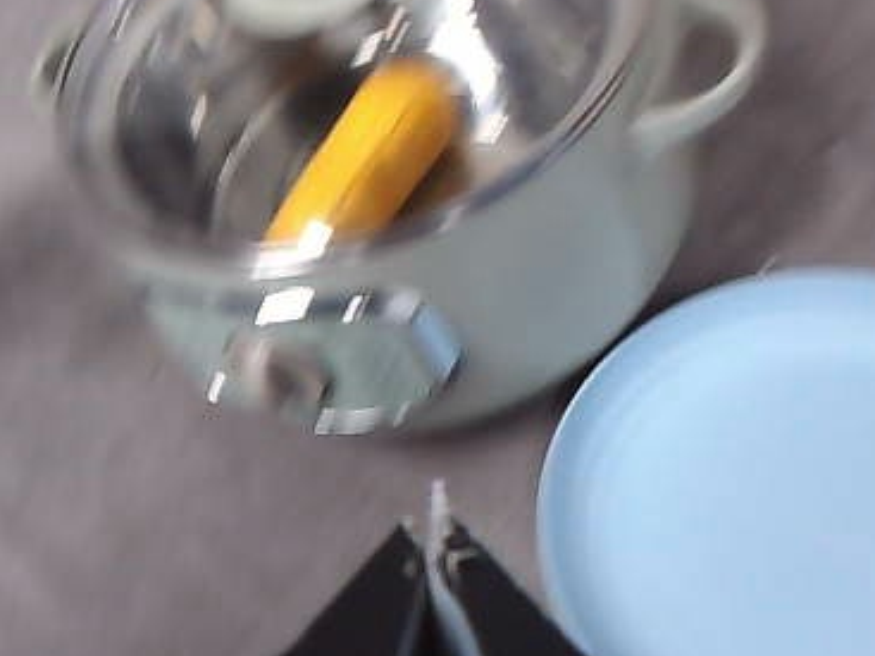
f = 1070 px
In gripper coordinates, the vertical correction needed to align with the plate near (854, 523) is 12.7 centimeters down.
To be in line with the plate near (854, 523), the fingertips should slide 15.1 centimeters right.
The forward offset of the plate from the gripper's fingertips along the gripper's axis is 21.8 centimeters.
